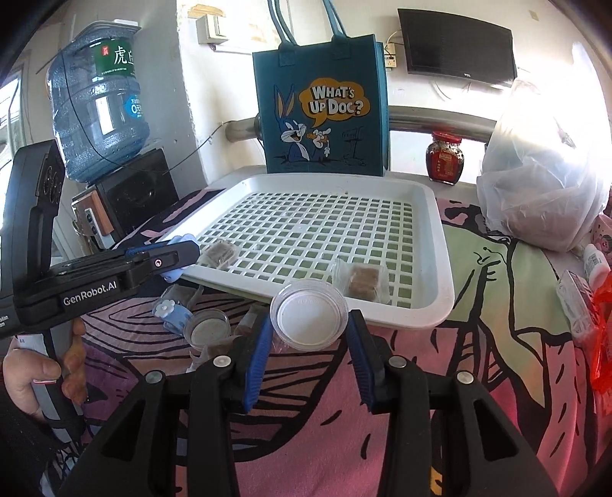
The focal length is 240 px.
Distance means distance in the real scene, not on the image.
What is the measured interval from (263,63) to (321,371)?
1.713ft

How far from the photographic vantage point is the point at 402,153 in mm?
1394

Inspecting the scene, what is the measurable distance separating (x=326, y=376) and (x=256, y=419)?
0.06m

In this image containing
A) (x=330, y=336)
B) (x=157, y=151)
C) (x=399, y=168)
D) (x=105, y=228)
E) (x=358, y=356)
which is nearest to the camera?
(x=358, y=356)

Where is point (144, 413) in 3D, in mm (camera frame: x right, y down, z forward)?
(-49, 47, 46)

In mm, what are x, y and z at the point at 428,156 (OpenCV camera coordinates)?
(243, -201, 398)

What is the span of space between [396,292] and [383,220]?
0.12 m

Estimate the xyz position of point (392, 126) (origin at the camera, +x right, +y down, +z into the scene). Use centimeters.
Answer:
(18.6, -28.5, 43.5)

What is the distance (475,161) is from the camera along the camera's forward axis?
3.549 ft

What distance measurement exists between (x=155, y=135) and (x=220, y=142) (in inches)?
8.01

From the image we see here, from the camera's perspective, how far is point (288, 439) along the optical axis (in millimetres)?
110

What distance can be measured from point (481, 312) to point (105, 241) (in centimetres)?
65.4

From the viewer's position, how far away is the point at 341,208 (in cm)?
31.4

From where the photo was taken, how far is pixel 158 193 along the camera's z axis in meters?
0.49

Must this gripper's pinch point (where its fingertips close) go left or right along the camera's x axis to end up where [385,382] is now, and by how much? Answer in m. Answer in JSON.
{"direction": "right", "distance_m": 0.026}

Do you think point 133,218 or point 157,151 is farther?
point 157,151

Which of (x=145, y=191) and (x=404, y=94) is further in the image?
(x=404, y=94)

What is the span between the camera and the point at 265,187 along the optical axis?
0.39 meters

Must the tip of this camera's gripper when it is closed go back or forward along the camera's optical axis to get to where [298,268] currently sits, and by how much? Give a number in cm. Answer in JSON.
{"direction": "forward", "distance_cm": 9.1}

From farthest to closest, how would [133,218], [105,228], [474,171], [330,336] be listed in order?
[474,171] > [133,218] > [105,228] > [330,336]

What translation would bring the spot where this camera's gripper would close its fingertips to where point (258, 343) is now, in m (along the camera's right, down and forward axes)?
(-0.021, -0.001, -0.039)

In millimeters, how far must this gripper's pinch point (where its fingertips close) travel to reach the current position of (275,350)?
56

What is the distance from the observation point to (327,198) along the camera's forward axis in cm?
34.2

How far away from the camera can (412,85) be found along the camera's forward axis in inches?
41.67

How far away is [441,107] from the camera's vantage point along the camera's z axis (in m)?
1.06

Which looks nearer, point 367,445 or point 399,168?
point 367,445

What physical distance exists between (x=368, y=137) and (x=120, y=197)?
530 millimetres
